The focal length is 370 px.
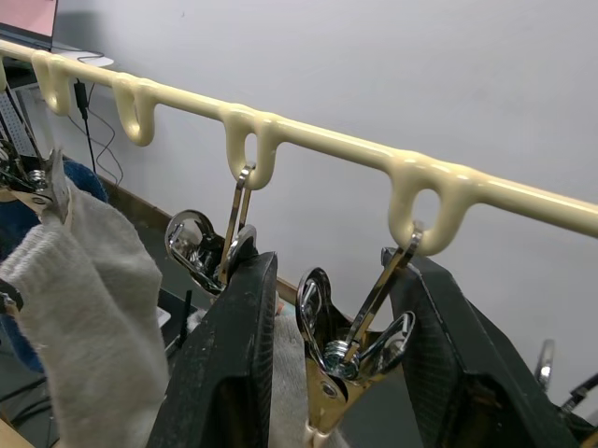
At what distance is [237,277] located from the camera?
0.083m

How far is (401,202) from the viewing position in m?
0.079

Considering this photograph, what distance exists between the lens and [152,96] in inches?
3.98

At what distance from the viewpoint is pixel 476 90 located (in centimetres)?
67.6

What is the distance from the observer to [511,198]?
0.225ft

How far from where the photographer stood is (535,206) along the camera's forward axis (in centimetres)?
6.7

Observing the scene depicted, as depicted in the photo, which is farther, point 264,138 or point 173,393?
point 264,138

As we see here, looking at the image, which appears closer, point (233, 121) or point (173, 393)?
point (173, 393)

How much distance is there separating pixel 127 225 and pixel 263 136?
14.0 cm

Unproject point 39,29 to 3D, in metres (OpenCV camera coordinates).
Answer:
(-0.607, -0.463, 0.860)

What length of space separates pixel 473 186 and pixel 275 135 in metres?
0.044

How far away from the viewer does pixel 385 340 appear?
0.255 feet

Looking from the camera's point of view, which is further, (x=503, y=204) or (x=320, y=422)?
(x=320, y=422)

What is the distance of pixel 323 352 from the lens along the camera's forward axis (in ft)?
0.283

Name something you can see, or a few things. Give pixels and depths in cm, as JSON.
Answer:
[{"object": "clip", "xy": [338, 350], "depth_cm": 8.4}]

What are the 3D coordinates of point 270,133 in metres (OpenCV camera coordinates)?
(-0.006, -0.021, 0.085)

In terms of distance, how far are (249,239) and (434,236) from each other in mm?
41
